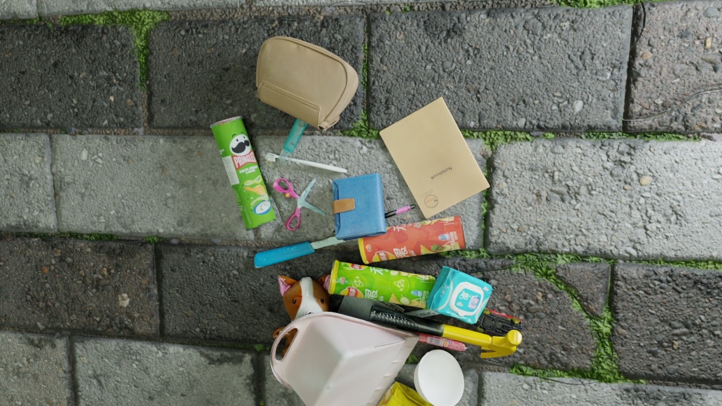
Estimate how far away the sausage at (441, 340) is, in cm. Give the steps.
Opposite edges: (418, 336), (466, 348)
True size parallel to the image plane: about 10.7 cm
Size in pixels = sqrt((466 - 418)^2 + (348 - 336)^2) = 49 px
Focal length: about 520 px
Depth = focal length * true size / size in pixels = 520 * 10.7 / 49 = 113.6 cm
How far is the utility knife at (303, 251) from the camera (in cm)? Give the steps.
Opposite edges: (253, 262), (344, 240)
True size parallel to the image plane: about 20.6 cm
Size in pixels = sqrt((344 - 253)^2 + (262 - 240)^2) = 94 px
Depth = focal length * true size / size in pixels = 520 * 20.6 / 94 = 114.0 cm
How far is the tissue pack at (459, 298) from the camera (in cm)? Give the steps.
Opposite edges: (433, 285), (485, 306)
True size parallel to the image plane: about 11.3 cm
Size in pixels = sqrt((485 - 433)^2 + (306 - 285)^2) = 56 px
Depth = focal length * true size / size in pixels = 520 * 11.3 / 56 = 104.9 cm
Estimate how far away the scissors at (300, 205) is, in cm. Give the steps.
Opposite edges: (279, 178), (295, 230)
True size parallel to the image plane: about 11.9 cm
Size in pixels = sqrt((295 - 279)^2 + (230 - 178)^2) = 54 px
Depth = focal length * true size / size in pixels = 520 * 11.9 / 54 = 114.6 cm
